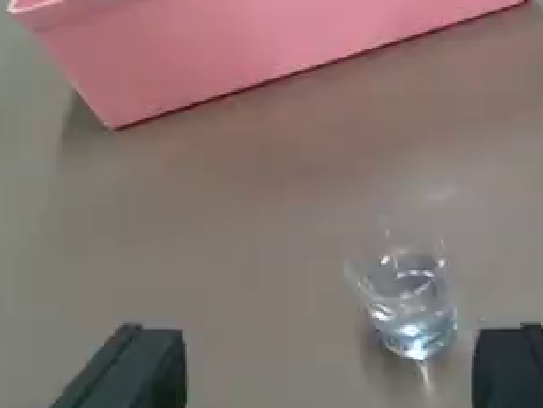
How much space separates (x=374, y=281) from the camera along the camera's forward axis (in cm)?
31.1

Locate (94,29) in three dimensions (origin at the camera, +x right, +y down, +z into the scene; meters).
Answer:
(-0.104, -0.104, 0.415)

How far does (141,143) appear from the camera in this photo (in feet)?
1.500

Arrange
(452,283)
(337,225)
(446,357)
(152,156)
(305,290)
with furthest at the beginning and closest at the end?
(152,156)
(337,225)
(305,290)
(452,283)
(446,357)

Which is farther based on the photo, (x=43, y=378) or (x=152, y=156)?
(x=152, y=156)

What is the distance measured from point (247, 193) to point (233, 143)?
0.158 ft

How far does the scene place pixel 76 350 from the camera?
353mm

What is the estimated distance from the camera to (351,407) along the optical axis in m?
0.280

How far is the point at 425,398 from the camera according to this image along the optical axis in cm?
27.0

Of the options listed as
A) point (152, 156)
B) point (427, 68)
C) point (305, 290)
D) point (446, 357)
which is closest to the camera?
point (446, 357)

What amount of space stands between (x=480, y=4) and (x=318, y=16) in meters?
0.107

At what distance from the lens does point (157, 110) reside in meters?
0.465

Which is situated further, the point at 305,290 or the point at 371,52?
the point at 371,52

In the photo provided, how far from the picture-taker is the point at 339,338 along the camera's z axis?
0.304m

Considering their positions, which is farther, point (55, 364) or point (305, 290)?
point (55, 364)

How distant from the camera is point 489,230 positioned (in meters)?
0.312

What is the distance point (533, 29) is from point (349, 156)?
0.148m

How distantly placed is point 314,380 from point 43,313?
6.29 inches

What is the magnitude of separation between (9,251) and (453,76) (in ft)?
0.916

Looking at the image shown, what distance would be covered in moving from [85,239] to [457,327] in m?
0.223

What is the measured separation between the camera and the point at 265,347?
314 mm

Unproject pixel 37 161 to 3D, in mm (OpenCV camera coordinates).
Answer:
(-154, -30, 484)

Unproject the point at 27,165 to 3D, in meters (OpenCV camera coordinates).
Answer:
(-0.161, -0.028, 0.485)
